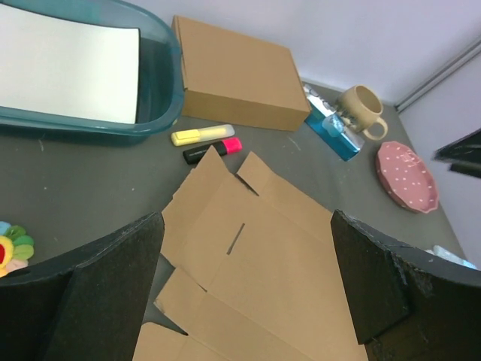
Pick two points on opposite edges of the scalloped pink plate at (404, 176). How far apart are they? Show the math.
True size ~ 19.4 cm
Edges: (383, 143), (428, 212)
Size in the image = sqrt((428 - 383)**2 + (212 - 143)**2) = 82 px
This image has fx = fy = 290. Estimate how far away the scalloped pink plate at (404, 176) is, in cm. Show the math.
Depth = focal length * true size / size in the image = 290 * 19.4 / 82 = 68.6 cm
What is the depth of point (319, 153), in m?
0.634
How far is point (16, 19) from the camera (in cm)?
41.8
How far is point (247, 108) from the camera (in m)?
0.533
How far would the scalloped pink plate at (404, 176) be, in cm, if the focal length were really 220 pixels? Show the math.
Depth = focal length * true size / size in the image = 220 * 19.4 / 82 = 52.0 cm
